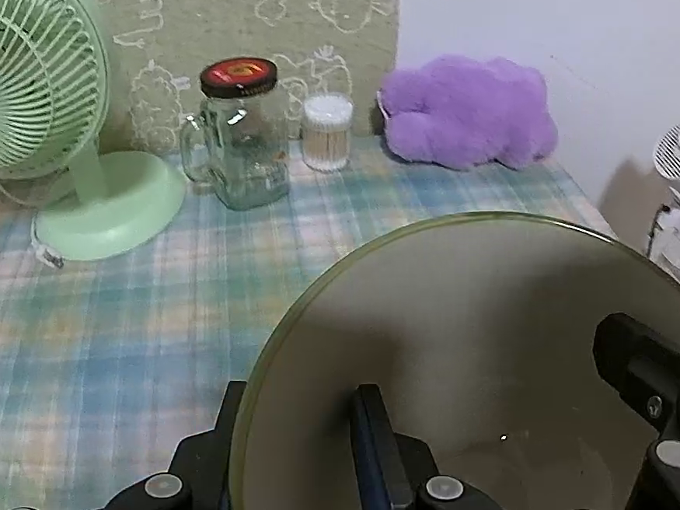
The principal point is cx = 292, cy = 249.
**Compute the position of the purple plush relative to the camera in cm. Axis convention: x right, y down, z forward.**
(17.7, -17.7, 49.7)

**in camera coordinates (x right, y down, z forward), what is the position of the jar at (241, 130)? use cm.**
(-5.3, -12.7, 41.7)

